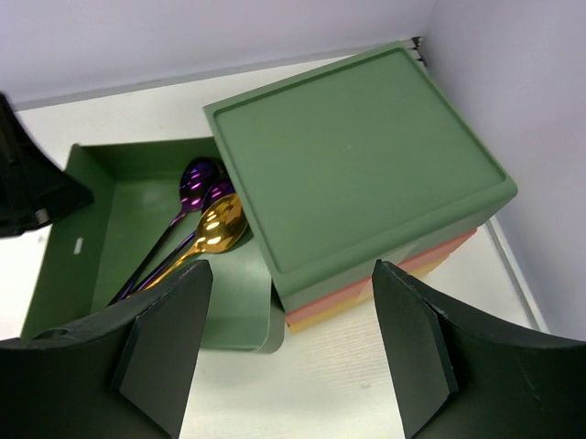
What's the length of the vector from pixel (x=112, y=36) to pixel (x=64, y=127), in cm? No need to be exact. 17 centimeters.
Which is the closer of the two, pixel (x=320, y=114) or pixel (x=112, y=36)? Pixel (x=320, y=114).
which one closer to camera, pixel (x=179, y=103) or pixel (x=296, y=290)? Pixel (x=296, y=290).
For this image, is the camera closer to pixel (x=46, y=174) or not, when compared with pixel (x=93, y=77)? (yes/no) Yes.
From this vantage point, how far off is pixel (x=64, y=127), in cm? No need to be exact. 59 centimeters.
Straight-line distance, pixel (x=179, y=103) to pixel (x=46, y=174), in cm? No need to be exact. 35 centimeters.
